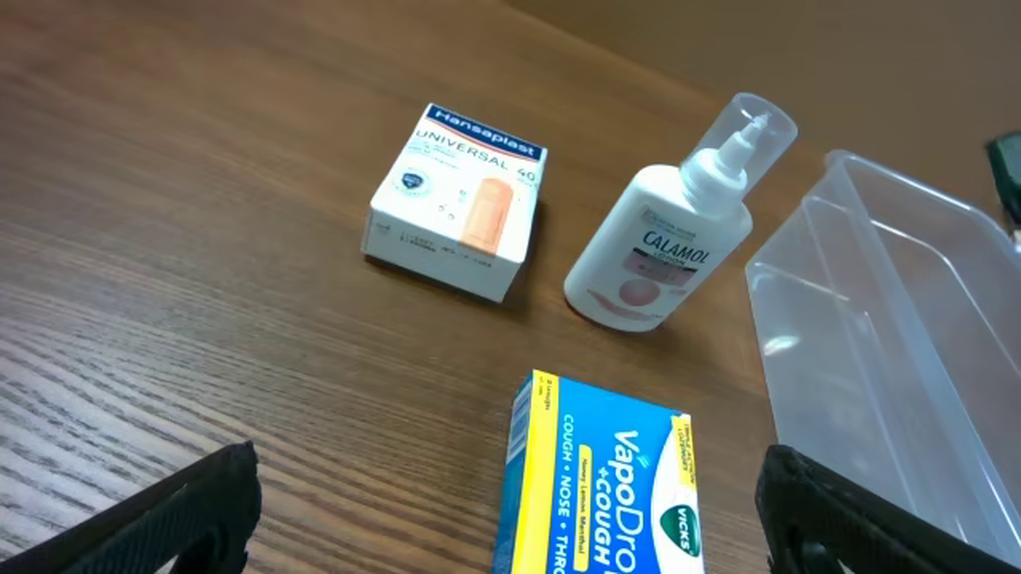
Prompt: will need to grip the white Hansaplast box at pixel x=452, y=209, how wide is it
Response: 7.9 cm

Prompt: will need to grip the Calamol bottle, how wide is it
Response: 5.9 cm

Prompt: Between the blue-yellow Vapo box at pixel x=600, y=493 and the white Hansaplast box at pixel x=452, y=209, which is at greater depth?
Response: the white Hansaplast box

